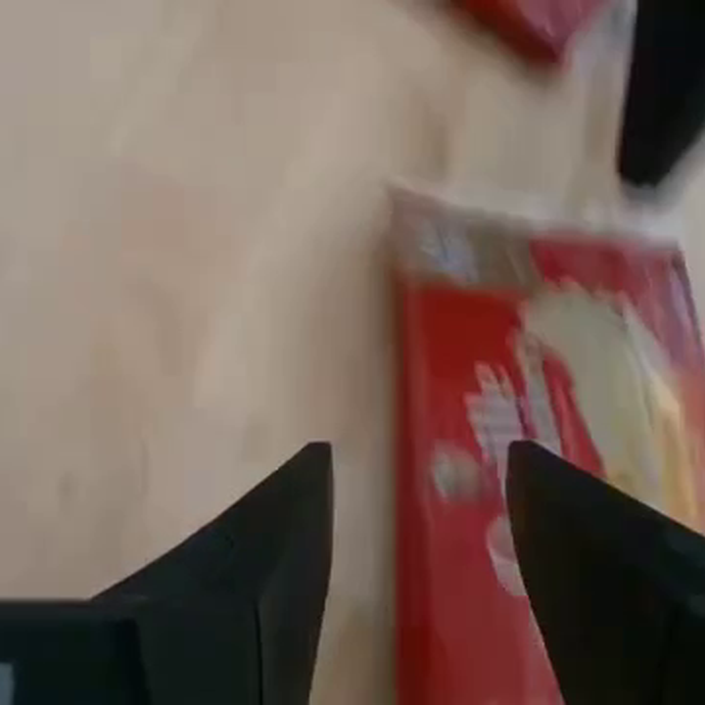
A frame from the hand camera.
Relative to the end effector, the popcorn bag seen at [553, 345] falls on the right.
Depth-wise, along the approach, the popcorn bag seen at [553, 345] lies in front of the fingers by 2.4 inches.
